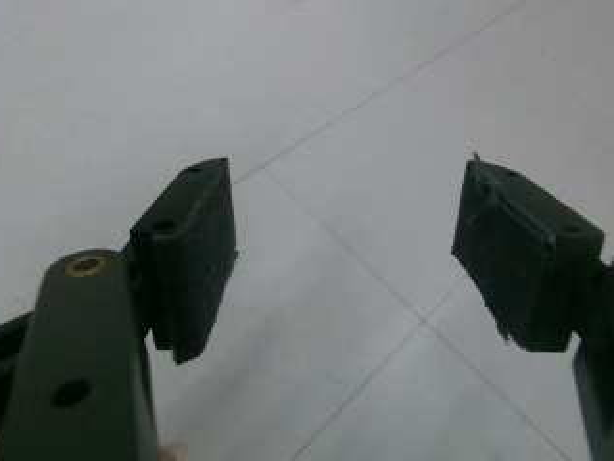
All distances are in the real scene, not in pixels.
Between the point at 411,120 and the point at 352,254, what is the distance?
0.084 metres

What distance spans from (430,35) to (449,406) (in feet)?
0.674

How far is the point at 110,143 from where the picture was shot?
0.183 meters

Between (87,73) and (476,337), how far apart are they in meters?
0.211

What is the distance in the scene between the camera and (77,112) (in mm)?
190

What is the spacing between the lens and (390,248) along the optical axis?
0.168m

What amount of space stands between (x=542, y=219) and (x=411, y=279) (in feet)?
0.284

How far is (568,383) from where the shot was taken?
5.77 inches

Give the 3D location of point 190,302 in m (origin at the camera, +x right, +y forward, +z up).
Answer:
(-0.023, 0.084, -0.014)

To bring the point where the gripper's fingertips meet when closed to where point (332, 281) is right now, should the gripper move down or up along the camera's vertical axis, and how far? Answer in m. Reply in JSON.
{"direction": "down", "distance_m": 0.024}

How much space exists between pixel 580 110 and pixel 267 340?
0.208 metres

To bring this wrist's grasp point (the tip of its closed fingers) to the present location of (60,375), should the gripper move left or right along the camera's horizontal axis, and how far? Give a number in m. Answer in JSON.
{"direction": "left", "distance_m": 0.041}

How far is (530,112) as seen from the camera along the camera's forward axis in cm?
21.7

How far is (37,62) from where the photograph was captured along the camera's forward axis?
0.668 ft

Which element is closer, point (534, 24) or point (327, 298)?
point (327, 298)

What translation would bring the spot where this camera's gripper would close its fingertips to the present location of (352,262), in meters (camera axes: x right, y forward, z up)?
(0.010, 0.056, -0.017)

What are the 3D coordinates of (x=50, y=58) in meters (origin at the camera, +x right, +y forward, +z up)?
(-0.125, 0.206, 0.084)

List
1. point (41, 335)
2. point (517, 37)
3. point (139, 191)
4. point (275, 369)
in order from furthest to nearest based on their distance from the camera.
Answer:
point (517, 37), point (139, 191), point (275, 369), point (41, 335)

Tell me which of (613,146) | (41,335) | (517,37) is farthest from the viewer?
(517,37)

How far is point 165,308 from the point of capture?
0.273 ft

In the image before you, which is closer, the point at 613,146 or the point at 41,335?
the point at 41,335

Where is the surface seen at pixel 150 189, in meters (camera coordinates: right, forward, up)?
(-0.064, 0.172, 0.017)

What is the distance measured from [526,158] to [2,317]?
22.6 cm

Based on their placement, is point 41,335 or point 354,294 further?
point 354,294

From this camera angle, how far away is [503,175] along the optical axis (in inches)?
3.83

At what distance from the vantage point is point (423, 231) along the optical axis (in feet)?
0.571

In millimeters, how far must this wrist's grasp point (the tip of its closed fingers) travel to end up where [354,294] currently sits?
58
